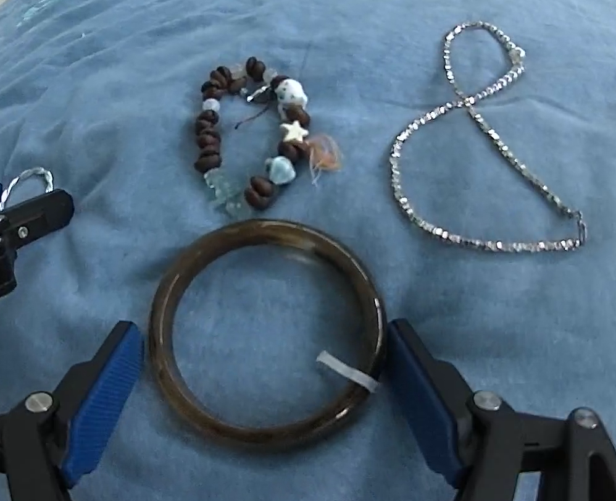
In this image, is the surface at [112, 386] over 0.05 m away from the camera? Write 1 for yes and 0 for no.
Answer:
1
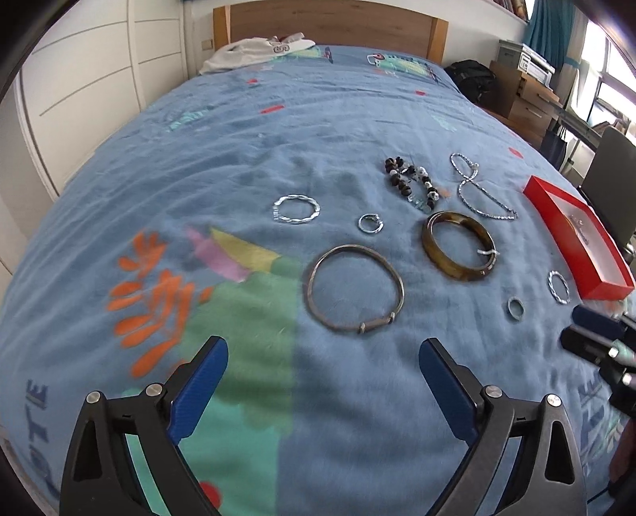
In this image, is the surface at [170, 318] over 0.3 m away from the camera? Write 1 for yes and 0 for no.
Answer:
0
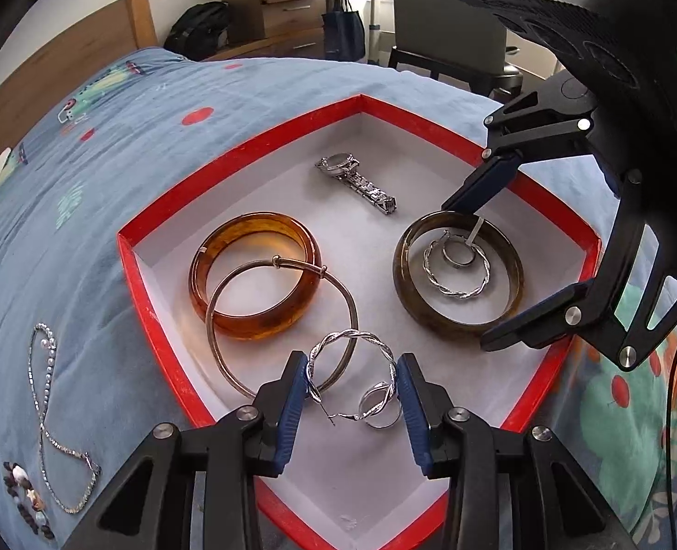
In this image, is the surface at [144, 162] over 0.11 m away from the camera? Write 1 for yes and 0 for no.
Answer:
1
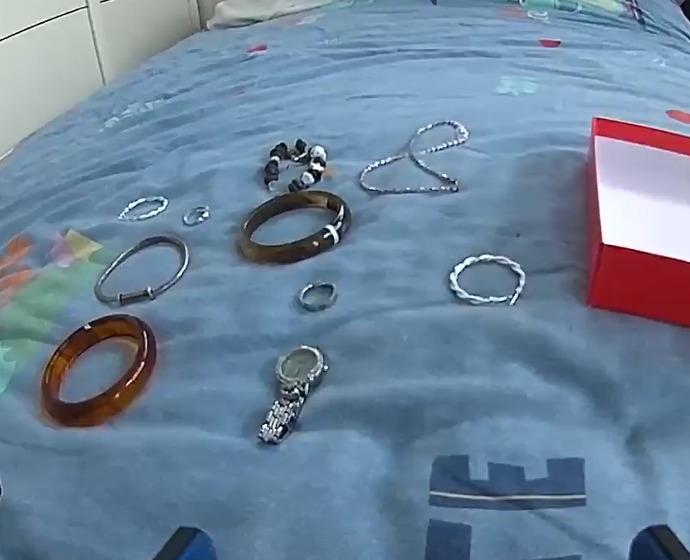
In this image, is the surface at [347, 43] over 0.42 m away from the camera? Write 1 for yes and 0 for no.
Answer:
1
